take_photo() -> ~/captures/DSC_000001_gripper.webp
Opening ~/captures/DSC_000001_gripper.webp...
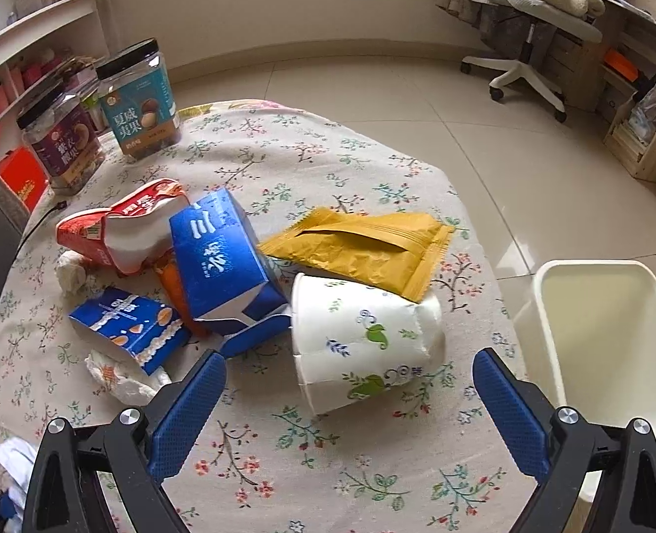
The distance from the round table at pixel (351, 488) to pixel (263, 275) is 143 millimeters.
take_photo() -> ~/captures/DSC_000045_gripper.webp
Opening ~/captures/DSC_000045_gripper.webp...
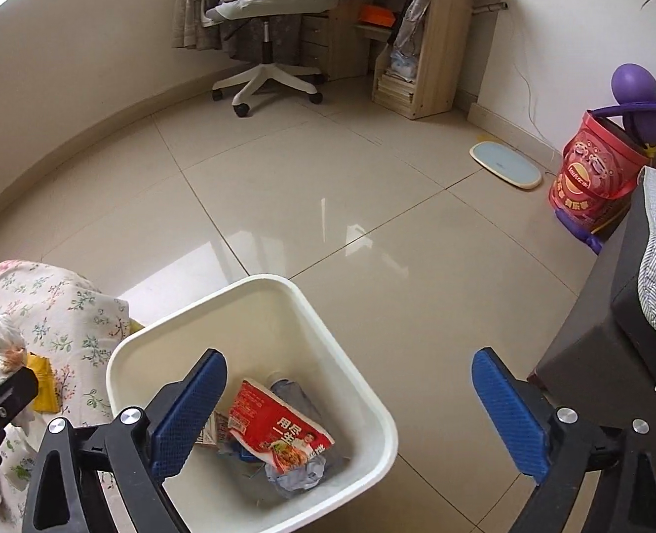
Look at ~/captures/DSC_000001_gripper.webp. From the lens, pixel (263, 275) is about 188 millimeters away.
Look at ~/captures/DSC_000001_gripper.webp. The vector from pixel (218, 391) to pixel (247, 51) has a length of 1623 millimeters.
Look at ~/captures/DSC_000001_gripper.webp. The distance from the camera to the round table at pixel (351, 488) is 146 millimeters.
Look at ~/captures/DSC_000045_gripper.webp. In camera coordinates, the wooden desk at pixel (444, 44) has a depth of 893 millimeters.
